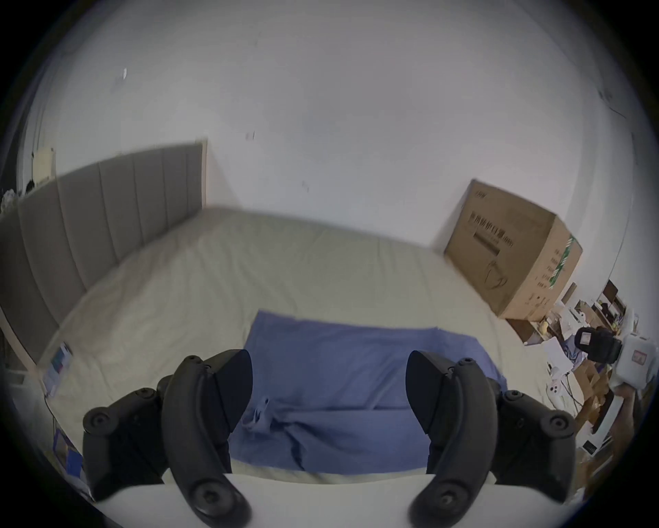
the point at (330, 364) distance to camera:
360 millimeters
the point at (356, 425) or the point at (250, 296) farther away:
The point at (250, 296)
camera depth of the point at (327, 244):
821 millimeters
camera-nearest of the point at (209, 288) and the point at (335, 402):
The point at (335, 402)
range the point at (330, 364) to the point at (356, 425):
132 millimeters
